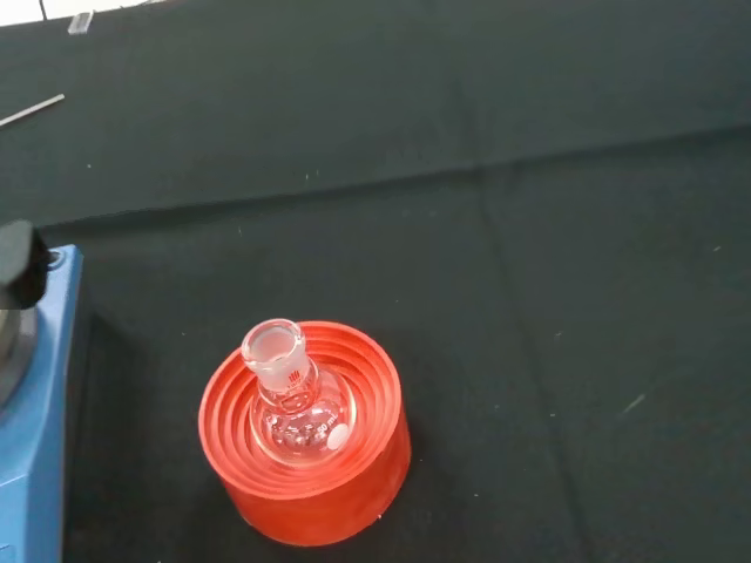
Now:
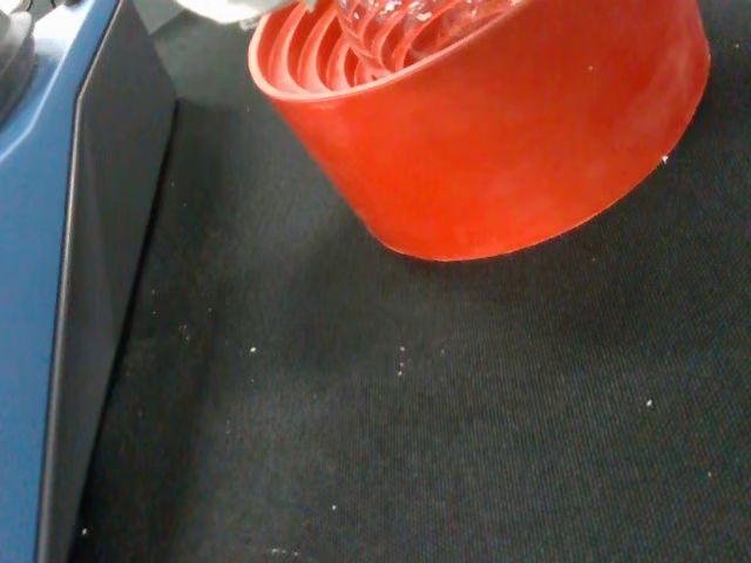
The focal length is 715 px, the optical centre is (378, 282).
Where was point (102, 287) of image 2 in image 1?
[67, 505]
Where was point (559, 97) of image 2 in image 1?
[342, 507]
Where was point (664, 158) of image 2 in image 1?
[380, 516]
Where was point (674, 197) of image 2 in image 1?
[378, 539]
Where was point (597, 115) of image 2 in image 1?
[356, 509]
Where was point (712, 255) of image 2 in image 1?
out of view
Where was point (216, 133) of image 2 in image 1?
[128, 365]
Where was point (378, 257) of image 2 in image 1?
[238, 522]
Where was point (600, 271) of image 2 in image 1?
out of view
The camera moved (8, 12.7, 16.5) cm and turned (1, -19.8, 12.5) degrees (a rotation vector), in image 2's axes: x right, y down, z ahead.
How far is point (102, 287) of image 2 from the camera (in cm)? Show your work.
In image 1: (67, 505)
Lens distortion: small
Corrected for the turn = (67, 505) rotated by (-1, 19.8, -12.5) degrees = (381, 535)
Parallax in x = 381 - 102 = 279 px
Pixels from centre = 381 - 378 = 3 px
Depth = (focal length · move right - pixels from centre · move ahead) / parallax = (715 · 8 - 3 · 16.5) / 279 = (5720 - 49.5) / 279 = 5670.5 / 279 = 20.3 cm
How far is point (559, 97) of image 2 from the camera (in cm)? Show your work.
In image 1: (342, 507)
Lens distortion: small
Corrected for the turn = (342, 507) rotated by (-1, 19.8, -12.5) degrees = (650, 508)
Parallax in y = 508 - 97 = 411 px
Pixels from centre = 508 - 282 = 226 px
Depth = (focal length · move down - pixels from centre · move ahead) / parallax = (715 · 12.7 - 226 · 16.5) / 411 = (9080.5 - 3729) / 411 = 5351.5 / 411 = 13.0 cm
